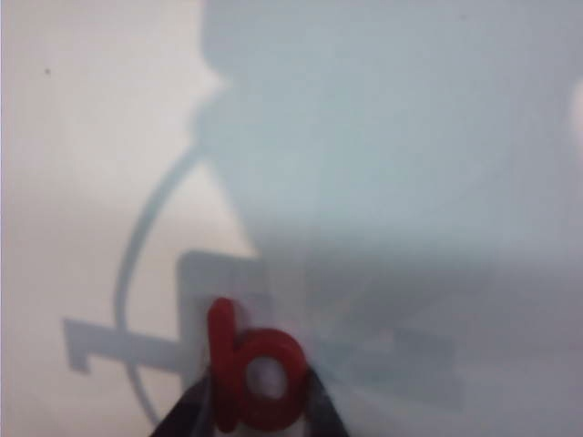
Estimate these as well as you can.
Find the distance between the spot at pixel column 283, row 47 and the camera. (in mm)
85 mm
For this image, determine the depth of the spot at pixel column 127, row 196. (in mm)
105 mm
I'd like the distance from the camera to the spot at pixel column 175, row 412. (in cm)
8.0 cm
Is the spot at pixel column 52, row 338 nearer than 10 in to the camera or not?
yes
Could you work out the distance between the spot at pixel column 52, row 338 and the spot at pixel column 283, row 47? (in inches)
4.3 in
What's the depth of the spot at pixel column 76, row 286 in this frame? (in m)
0.118 m
